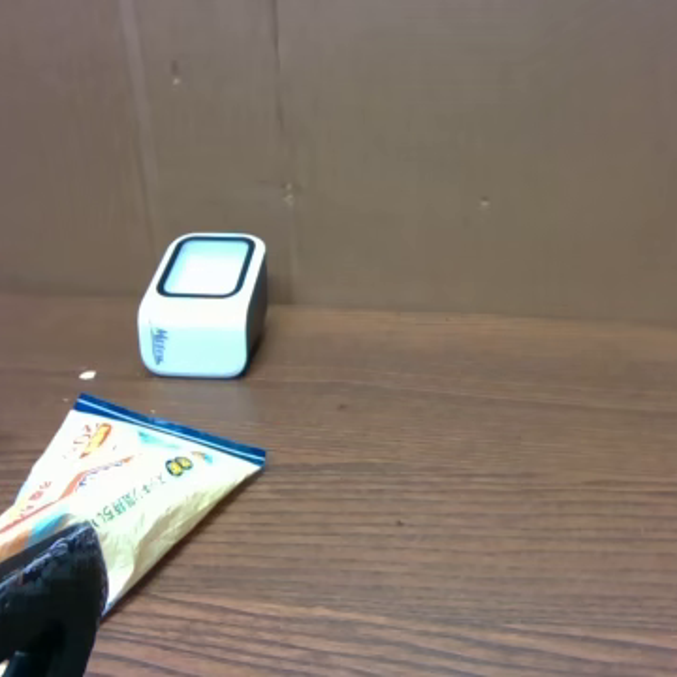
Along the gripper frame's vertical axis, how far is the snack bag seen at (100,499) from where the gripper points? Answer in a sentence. Move the gripper 123 mm down.
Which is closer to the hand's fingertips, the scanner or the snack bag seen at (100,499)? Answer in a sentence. The snack bag is the closer one.
